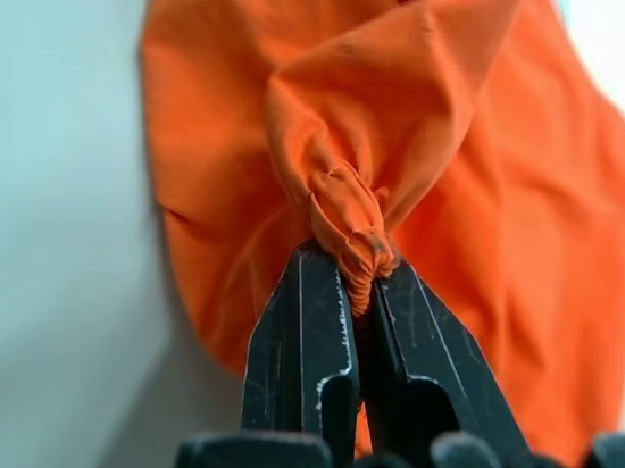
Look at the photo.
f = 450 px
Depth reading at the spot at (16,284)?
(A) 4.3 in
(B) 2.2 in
A
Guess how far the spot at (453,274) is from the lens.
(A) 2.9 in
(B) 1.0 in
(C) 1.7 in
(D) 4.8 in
D
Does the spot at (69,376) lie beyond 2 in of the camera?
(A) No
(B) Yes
B
